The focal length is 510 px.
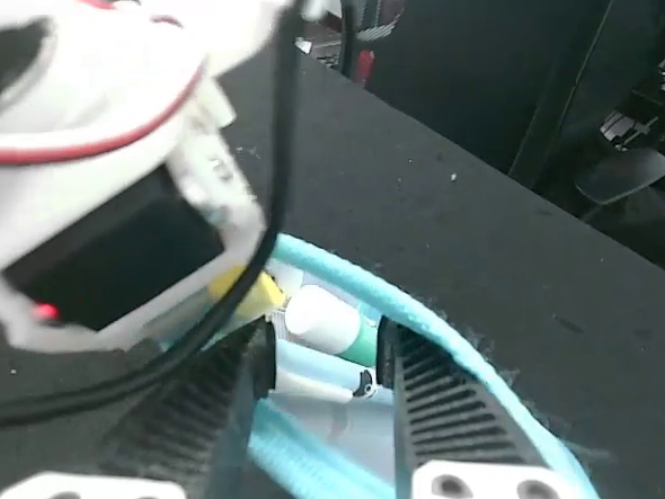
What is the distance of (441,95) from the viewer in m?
0.65

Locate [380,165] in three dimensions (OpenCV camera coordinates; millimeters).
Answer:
(40, -70, 426)

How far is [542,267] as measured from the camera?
0.38 metres

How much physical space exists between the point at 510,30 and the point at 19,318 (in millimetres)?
582

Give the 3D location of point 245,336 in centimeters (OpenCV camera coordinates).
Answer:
(-2.1, 2.0, 12.0)

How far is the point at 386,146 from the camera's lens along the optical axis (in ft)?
1.47

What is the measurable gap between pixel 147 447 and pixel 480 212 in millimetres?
362

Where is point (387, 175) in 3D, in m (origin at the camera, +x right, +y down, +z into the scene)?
(0.045, -0.061, 0.419)

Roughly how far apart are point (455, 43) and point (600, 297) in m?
0.36

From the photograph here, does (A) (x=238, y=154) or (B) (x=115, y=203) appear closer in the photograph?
(B) (x=115, y=203)

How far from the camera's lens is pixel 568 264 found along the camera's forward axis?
0.39 metres

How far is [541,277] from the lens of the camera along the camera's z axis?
14.56 inches

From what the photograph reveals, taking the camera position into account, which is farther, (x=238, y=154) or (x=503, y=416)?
(x=238, y=154)

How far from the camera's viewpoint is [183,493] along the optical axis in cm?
7.3

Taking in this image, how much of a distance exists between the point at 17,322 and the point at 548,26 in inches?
22.46

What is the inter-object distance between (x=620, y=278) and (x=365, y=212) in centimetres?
19.4

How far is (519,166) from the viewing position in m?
0.63

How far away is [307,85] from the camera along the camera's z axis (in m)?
0.50

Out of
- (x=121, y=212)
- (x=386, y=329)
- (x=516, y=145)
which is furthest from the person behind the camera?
(x=516, y=145)

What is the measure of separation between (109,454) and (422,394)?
0.06 meters

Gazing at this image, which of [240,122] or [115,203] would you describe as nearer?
[115,203]

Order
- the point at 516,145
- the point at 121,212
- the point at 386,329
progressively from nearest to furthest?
1. the point at 121,212
2. the point at 386,329
3. the point at 516,145

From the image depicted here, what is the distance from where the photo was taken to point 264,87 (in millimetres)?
476
